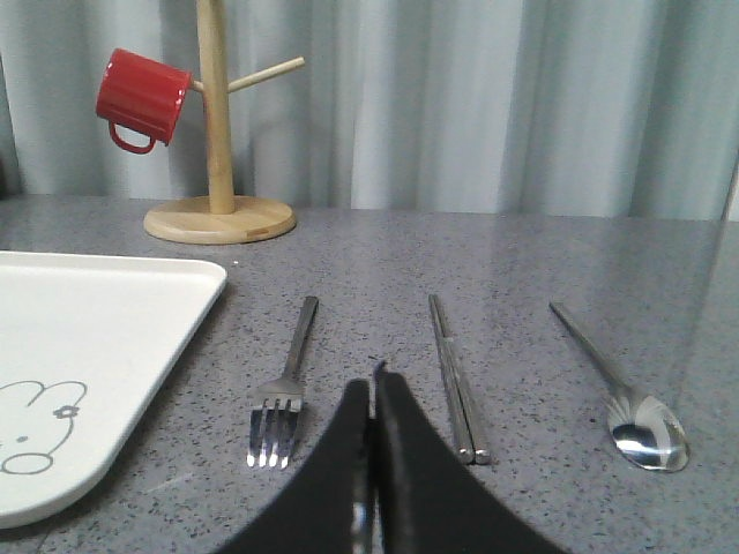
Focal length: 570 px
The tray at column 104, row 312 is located 0.32m from the end effector's fingertips.
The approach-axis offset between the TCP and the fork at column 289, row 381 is 0.17m.
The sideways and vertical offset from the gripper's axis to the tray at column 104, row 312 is 0.18m to the left and 0.10m down.
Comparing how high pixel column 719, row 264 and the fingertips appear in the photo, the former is higher.
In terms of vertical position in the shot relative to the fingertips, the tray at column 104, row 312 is further up.
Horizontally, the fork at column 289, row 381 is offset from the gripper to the left.
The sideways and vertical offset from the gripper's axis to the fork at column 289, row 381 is 0.05m to the left and 0.10m down.
